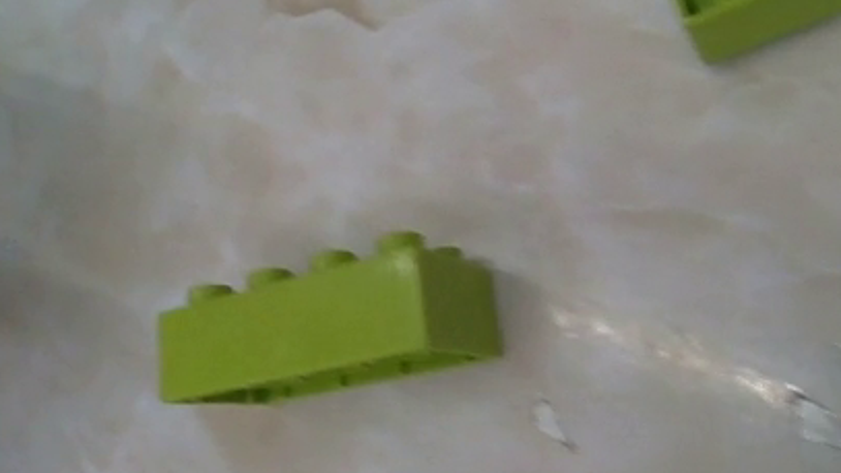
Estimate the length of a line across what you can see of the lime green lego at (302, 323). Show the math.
Physical size ≈ 6.9 cm
Edge pixels: (159, 351), (490, 287)
Size in the image = sqrt((490 - 159)^2 + (351 - 287)^2) = 337 px
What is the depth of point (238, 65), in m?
0.216
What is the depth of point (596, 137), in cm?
17.3
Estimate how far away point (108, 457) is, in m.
0.210
